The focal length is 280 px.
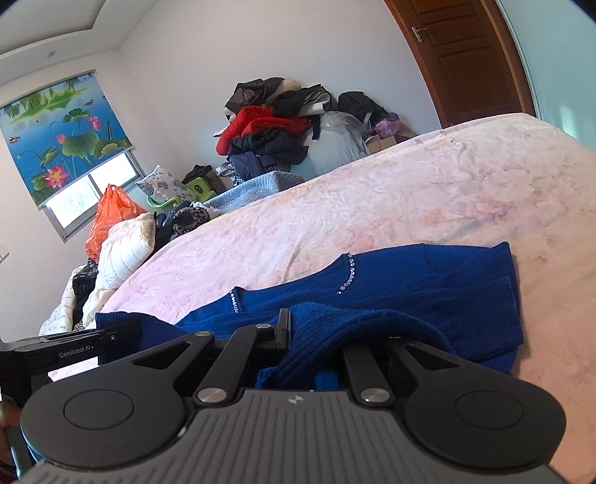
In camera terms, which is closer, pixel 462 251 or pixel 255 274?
pixel 462 251

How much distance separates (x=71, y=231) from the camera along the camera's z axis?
1840 mm

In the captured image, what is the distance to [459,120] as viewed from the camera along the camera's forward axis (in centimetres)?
181.8

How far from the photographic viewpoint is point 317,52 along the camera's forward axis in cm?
187.2

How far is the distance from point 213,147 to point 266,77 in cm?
97.2

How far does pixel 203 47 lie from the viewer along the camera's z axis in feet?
6.796

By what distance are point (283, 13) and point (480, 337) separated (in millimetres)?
2590

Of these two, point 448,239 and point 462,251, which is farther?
point 448,239

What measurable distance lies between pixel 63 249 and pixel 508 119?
278.6cm

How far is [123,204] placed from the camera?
3.827 ft

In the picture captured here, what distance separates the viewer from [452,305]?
208 millimetres

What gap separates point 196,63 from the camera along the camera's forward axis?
7.199ft

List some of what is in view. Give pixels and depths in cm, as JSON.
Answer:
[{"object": "orange bag", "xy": [111, 212], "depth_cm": 115.7}]

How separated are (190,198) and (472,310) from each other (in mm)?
2616

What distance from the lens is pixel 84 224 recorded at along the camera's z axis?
195.6cm

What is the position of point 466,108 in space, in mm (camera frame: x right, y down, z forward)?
(1391, -1155, 1732)

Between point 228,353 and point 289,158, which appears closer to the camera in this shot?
point 228,353

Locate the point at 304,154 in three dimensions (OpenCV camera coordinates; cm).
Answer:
(6.4, -66.6, 186.9)
